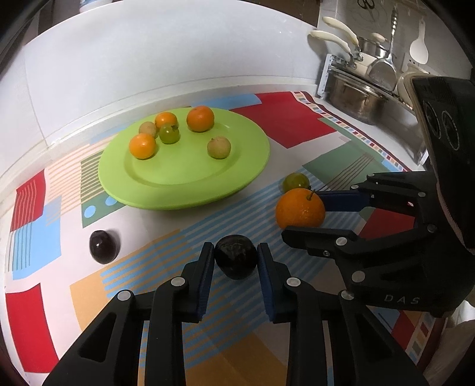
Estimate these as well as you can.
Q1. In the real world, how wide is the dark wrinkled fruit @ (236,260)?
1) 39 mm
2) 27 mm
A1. 2

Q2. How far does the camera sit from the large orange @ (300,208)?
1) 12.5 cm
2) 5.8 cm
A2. 1

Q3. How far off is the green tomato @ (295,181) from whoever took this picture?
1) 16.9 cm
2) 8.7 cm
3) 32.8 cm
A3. 1

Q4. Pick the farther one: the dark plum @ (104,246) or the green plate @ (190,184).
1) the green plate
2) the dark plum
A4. 1

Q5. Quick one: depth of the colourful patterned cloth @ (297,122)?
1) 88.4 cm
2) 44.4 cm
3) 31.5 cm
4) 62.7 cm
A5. 3

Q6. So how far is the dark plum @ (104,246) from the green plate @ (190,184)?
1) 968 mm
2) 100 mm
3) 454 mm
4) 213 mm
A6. 2

